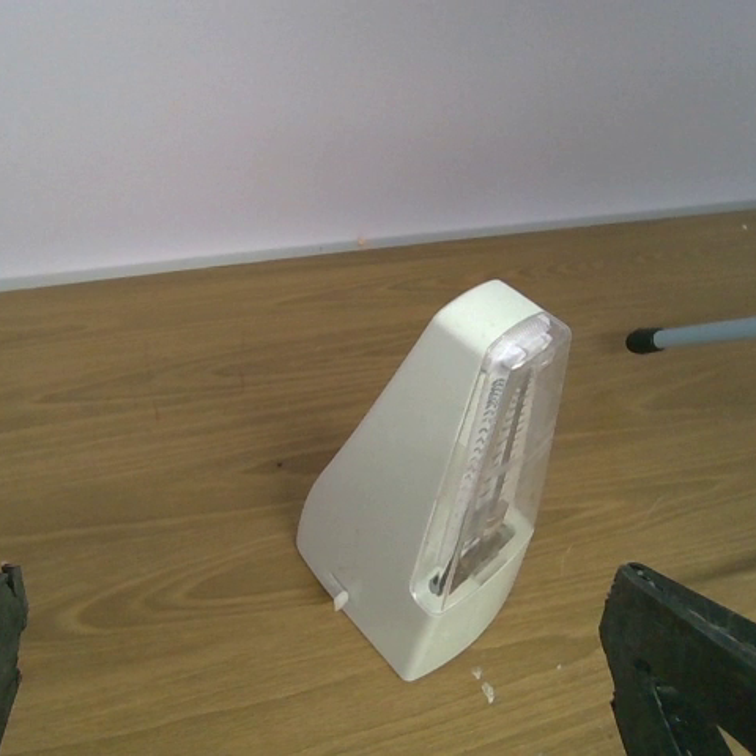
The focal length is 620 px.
1. Does the extended centerline of the gripper come within 4 cm of the metronome at <433, 490>? Reply YES or NO.
NO.
2. Along the approach axis, how far is the metronome at <433, 490> ahead of the jaws? I need it in cm. No need to be exact.
Approximately 13 cm.
